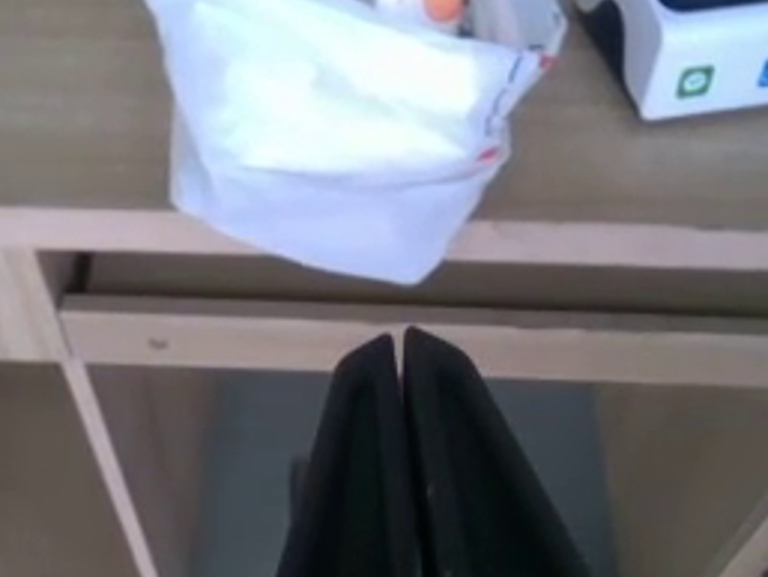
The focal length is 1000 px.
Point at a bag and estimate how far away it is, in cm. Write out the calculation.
Location: (339, 147)
Endpoints: (168, 68), (545, 68)
Apparent size = 545 − 168 = 377 px
Physical size ≈ 16.3 cm
Depth = focal length × physical size / apparent size = 1000 × 16.3 / 377 = 43.2 cm
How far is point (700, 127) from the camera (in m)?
0.539
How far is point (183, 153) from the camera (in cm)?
45.9
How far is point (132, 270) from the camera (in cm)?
60.5
